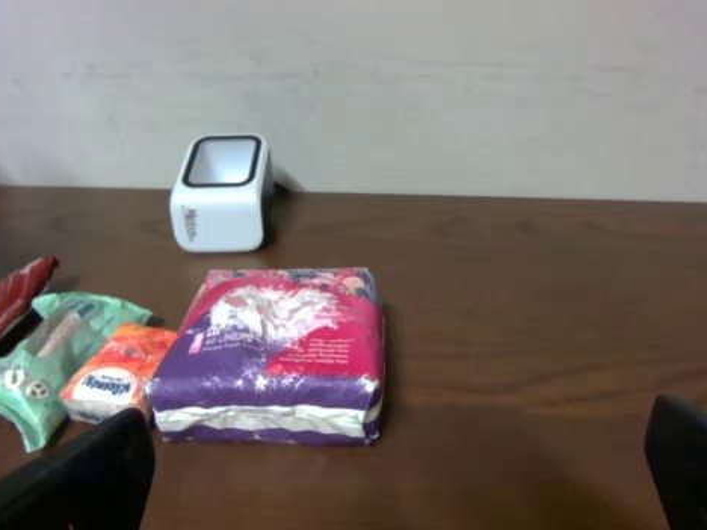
Is the orange packet at 103,390 further left than the gripper is?
A. Yes B. No
A
gripper has to go right for the teal packet at 17,382?
A. No B. Yes
A
How far ahead of the fingertips is the teal packet at 17,382, measured along the gripper's pointing direction?
A. 3 centimeters B. 16 centimeters C. 7 centimeters D. 35 centimeters
B
